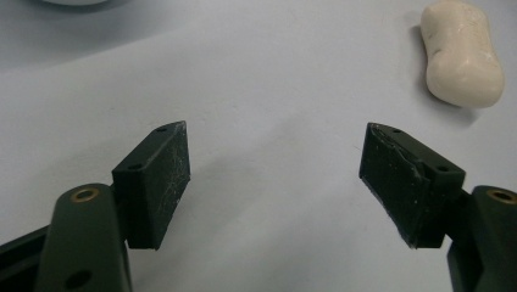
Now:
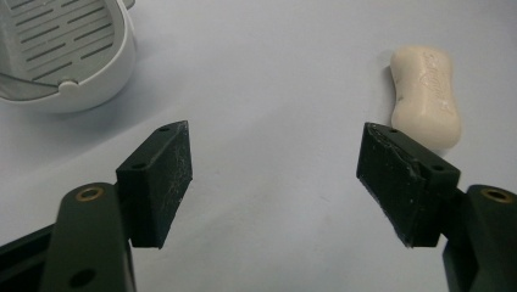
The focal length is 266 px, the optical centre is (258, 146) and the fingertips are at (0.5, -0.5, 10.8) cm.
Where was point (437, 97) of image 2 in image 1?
[479, 50]
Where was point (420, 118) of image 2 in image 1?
[463, 69]
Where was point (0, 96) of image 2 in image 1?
out of view
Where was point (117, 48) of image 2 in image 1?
out of view
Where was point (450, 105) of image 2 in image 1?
[493, 58]
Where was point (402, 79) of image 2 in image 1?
[439, 32]
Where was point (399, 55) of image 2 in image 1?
[433, 9]
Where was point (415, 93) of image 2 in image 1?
[455, 44]
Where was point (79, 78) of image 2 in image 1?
out of view
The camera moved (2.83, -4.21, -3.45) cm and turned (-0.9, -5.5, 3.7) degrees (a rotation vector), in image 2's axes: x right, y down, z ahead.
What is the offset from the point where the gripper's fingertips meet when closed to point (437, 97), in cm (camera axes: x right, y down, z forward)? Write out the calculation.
In image 1: (479, 50)
Lens distortion: small
With the camera's turn undone = (479, 50) rotated by (0.9, 5.5, -3.7) degrees = (520, 20)
Shift in x = 520 − 437 = 83 px
Pixels from centre = 520 − 258 = 262 px
Depth = (focal length × move right − pixels from centre × move ahead) ÷ shift = (266 × 2.83 − 262 × (-3.45)) ÷ 83 = (752.78 − (-903.9)) ÷ 83 = 1656.68 ÷ 83 = 20.0 cm
Right of the camera = (x − centre x) × depth ÷ focal length = (437 − 258) × 20.0 ÷ 266 = 13.5 cm
Down from the camera = (y − centre y) × depth ÷ focal length = (97 − 146) × 20.0 ÷ 266 = -3.7 cm
From the fingertips = (right, down, depth) − fingertips = (13.5, -3.7, 20.0) − (0.5, -0.5, 10.8) = (13.0, -3.2, 9.2) cm
Between the fingers? no
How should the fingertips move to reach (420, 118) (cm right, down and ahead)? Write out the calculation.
In image 1: (463, 69)
Lens distortion: small
With the camera's turn undone = (463, 69) rotated by (0.9, 5.5, -3.7) degrees = (502, 43)
Shift in x = 502 − 420 = 82 px
Pixels from centre = 502 − 258 = 244 px
Depth = (focal length × move right − pixels from centre × move ahead) ÷ shift = (266 × 2.83 − 244 × (-3.45)) ÷ 82 = (752.78 − (-841.8)) ÷ 82 = 1594.58 ÷ 82 = 19.4 cm
Right of the camera = (x − centre x) × depth ÷ focal length = (420 − 258) × 19.4 ÷ 266 = 11.8 cm
Down from the camera = (y − centre y) × depth ÷ focal length = (118 − 146) × 19.4 ÷ 266 = -2.0 cm
From the fingertips = (right, down, depth) − fingertips = (11.8, -2.0, 19.4) − (0.5, -0.5, 10.8) = (11.3, -1.5, 8.6) cm
Between the fingers? no
